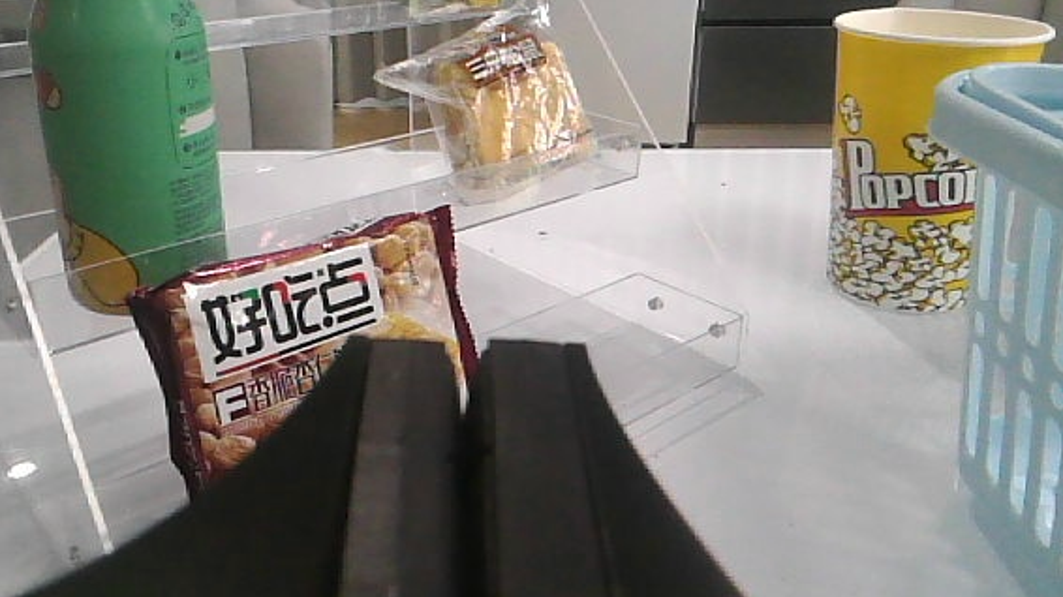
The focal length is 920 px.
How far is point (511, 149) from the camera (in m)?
0.495
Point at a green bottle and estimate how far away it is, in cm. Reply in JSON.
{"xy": [124, 68], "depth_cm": 34.4}
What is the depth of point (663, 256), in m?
0.681
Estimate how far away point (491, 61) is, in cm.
49.4
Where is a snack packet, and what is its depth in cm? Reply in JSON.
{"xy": [305, 344], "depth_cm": 36.3}
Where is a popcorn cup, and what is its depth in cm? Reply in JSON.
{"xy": [915, 154], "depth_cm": 54.9}
